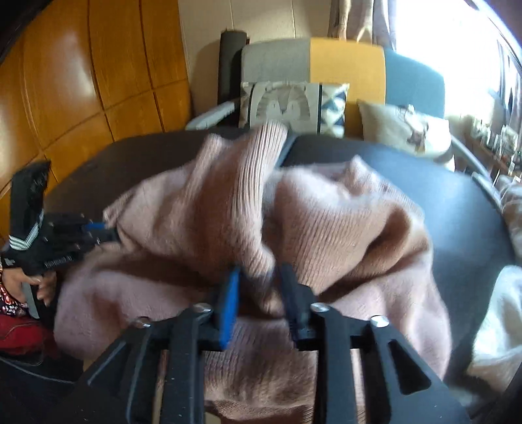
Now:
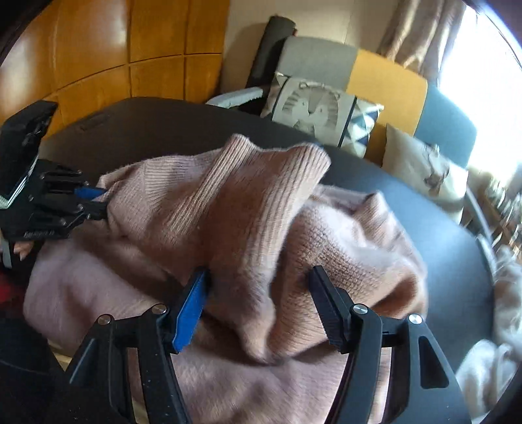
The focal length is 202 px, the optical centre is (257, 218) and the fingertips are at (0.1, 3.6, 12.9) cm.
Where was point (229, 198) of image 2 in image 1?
[212, 184]
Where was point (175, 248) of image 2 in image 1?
[178, 238]
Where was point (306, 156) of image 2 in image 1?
[264, 130]
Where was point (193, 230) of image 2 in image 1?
[189, 219]
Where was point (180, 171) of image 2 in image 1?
[172, 181]
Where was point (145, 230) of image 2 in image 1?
[151, 232]
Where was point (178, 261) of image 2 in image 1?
[183, 247]
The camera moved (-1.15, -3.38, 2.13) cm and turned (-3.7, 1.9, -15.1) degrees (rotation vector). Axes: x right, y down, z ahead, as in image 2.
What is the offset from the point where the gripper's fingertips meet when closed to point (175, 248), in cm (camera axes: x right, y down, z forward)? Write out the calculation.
Same point in image 1: (178, 238)
Lens distortion: small
Corrected for the turn = (178, 238) rotated by (3.7, -1.9, 15.1) degrees = (170, 203)
Disparity in y = 203 - 248 = -45 px
Pixels from centre = 203 - 218 = -15 px
Depth = (focal length * move down - pixels from centre * move ahead) / disparity = (202 * (-3.38) - (-15) * 2.13) / (-45) = (-682.76 - (-31.95)) / (-45) = -650.81 / (-45) = 14.5 cm
Right of the camera ≈ -6.4 cm
Down from the camera ≈ 2.3 cm
Offset = (right, down, depth) - fingertips = (-6.4, 2.3, 14.5) - (0.1, 3.6, 12.9) = (-6.5, -1.3, 1.6) cm
Between the fingers? no
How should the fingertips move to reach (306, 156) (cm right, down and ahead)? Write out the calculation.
Same point in image 1: (264, 130)
Lens distortion: too large to triangulate
Estimated depth ≈ 11.4 cm
Right of the camera ≈ 2.9 cm
Down from the camera ≈ -3.7 cm
Offset = (right, down, depth) - fingertips = (2.9, -3.7, 11.4) - (0.1, 3.6, 12.9) = (2.8, -7.3, -1.5) cm
Between the fingers? no
